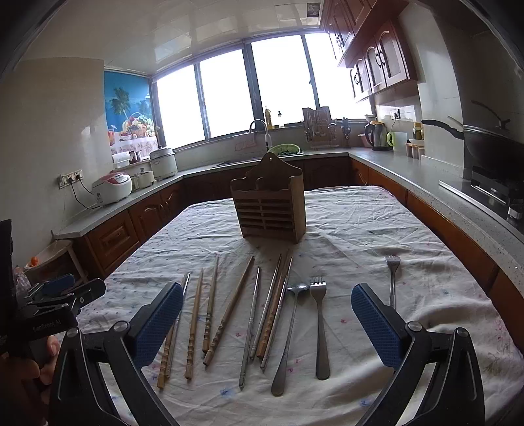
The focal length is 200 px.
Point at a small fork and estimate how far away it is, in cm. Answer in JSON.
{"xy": [392, 279], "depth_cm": 26.3}
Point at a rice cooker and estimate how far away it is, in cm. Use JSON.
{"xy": [113, 188], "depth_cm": 111.2}
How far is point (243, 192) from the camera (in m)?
0.43
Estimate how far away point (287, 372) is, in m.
0.17
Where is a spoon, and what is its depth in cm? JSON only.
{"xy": [288, 338], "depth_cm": 21.8}
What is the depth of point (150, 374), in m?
0.17
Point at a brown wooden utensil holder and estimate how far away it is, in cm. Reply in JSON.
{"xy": [269, 203], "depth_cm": 41.7}
